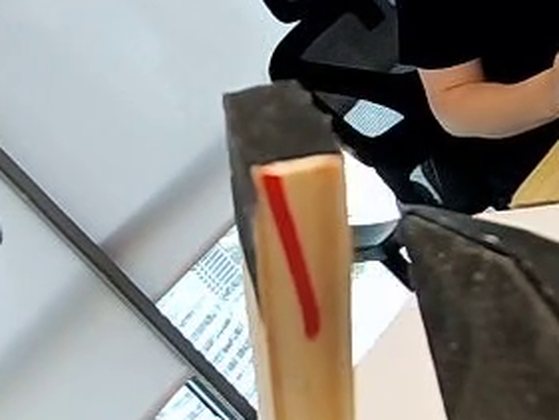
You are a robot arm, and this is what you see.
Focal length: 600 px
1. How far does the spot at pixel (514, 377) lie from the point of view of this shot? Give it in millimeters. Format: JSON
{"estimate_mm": 73}
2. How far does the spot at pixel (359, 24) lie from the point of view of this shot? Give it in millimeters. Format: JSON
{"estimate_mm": 1281}
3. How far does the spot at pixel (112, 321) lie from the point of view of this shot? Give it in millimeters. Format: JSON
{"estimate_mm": 1428}
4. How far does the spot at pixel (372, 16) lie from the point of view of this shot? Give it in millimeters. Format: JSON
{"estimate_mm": 1285}
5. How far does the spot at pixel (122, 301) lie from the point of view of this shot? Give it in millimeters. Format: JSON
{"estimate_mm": 1436}
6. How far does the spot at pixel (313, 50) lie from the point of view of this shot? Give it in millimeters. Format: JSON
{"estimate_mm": 1266}
